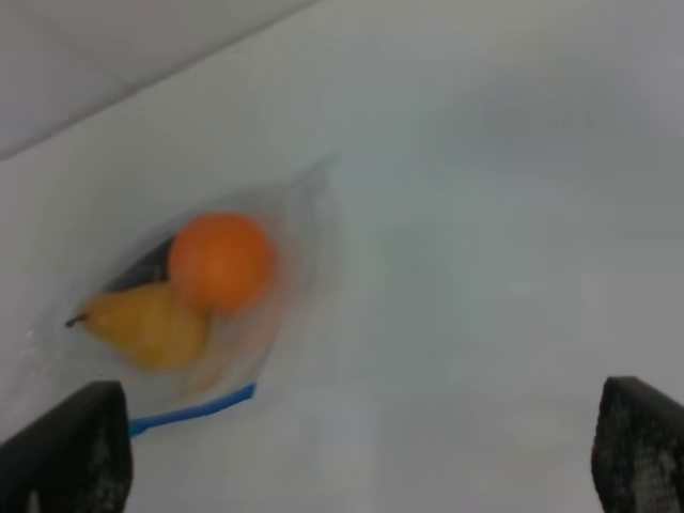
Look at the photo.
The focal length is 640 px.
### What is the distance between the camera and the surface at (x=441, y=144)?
Approximately 0.446 metres.

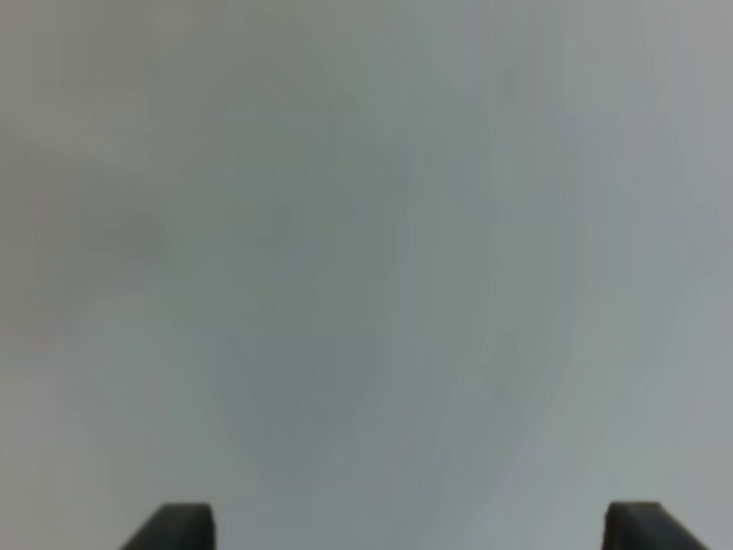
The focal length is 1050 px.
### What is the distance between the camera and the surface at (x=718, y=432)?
Approximately 0.313 metres.

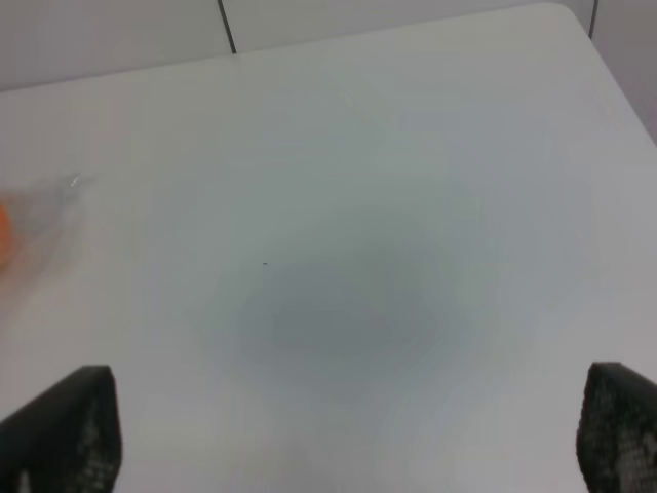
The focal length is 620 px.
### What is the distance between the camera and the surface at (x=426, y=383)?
Approximately 0.388 metres.

